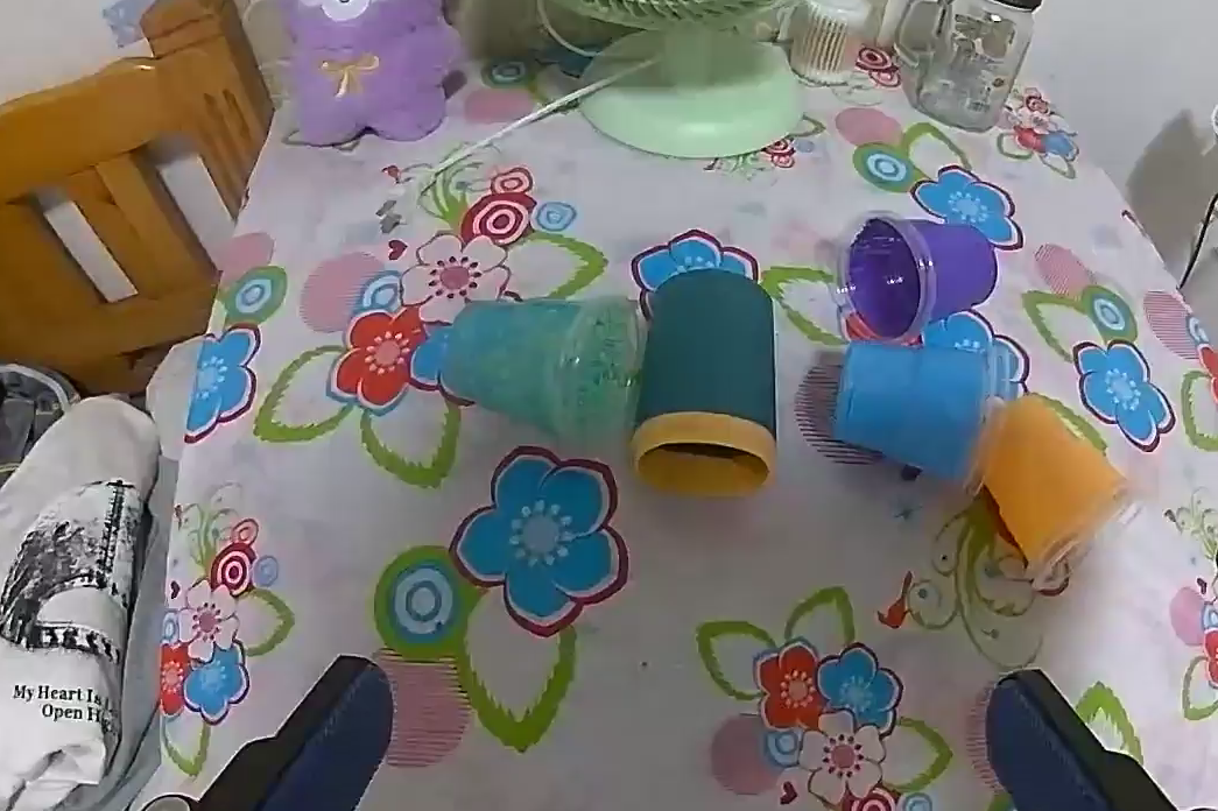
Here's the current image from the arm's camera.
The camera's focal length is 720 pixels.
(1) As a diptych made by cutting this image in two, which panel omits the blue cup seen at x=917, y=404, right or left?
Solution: left
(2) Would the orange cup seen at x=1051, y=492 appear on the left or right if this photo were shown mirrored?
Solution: left
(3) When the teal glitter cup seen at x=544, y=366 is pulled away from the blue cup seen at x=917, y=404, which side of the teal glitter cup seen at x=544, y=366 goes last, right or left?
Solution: right
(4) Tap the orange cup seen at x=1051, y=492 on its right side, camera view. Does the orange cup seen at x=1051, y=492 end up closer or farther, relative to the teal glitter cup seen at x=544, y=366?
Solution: closer
